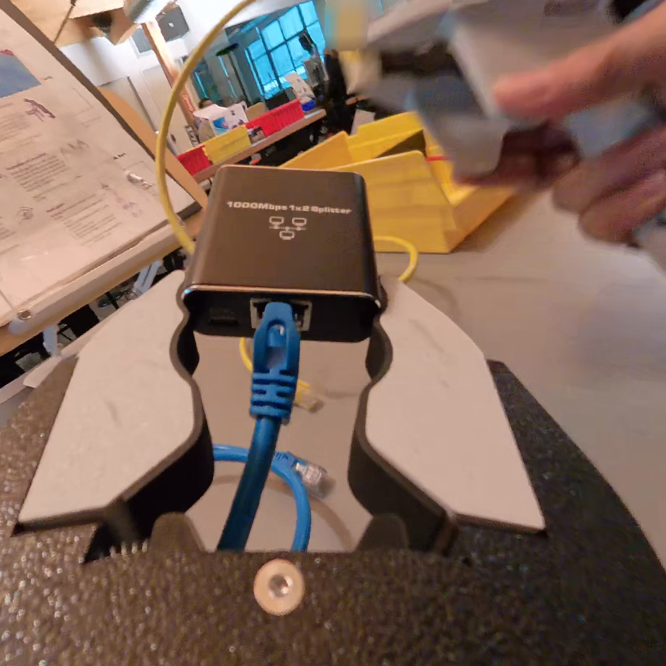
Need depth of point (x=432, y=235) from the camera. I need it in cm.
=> 38.6 centimeters
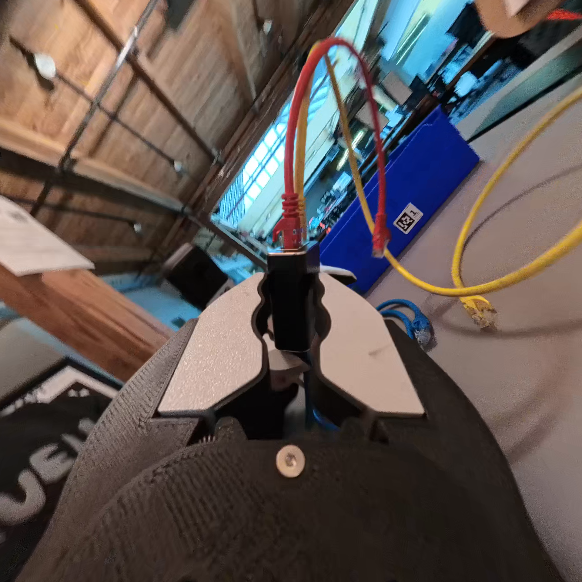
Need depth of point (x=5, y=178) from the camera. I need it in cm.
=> 230.8 centimeters
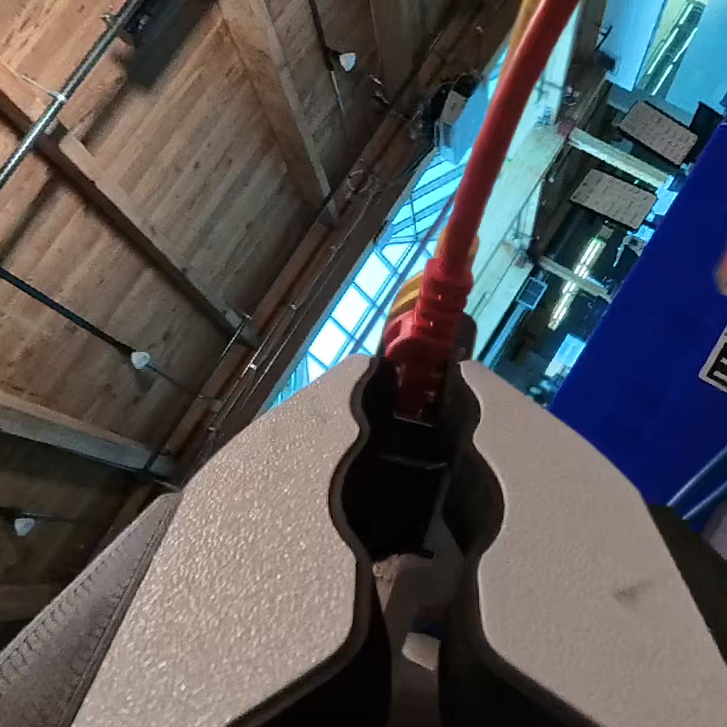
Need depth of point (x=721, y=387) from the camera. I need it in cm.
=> 36.3 centimeters
